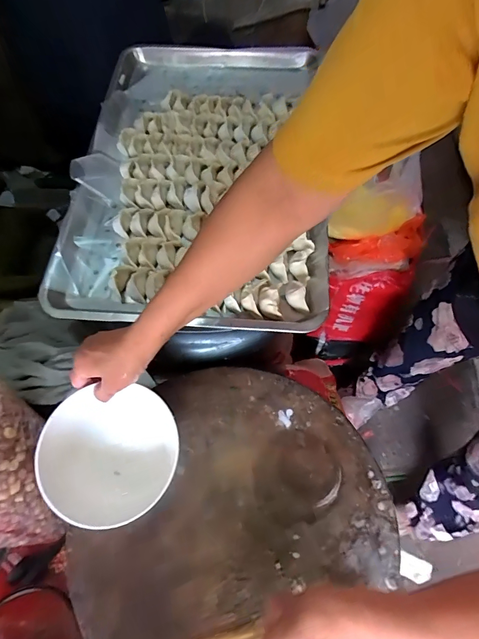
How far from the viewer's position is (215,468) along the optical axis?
1.520 ft

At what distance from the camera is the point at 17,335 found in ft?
2.016

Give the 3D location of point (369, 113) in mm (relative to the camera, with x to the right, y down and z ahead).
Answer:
(86, -136, 239)

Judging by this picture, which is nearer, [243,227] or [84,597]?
[243,227]

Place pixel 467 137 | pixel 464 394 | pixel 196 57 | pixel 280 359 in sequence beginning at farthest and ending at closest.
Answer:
pixel 464 394, pixel 196 57, pixel 280 359, pixel 467 137

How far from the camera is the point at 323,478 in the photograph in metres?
0.456

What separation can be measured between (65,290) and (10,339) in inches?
6.81

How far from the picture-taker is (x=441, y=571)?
0.930 meters

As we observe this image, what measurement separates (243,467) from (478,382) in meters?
0.999

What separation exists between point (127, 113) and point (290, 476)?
0.664m

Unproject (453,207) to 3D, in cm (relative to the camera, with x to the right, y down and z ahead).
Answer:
(78.5, -41.2, 133.0)

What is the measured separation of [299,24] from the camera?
4.216ft

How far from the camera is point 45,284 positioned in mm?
505

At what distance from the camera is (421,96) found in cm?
22.0

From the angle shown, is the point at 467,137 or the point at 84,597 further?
the point at 84,597

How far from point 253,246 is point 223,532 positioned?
0.340m

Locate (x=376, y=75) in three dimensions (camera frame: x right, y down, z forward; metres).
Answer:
(0.083, -0.149, 0.221)

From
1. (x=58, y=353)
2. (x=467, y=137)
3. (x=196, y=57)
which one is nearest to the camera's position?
(x=467, y=137)

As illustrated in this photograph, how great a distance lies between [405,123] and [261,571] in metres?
0.464

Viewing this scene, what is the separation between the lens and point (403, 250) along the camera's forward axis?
823mm

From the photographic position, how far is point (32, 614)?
1.472 ft

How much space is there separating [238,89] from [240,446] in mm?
650

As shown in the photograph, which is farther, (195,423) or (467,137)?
(195,423)
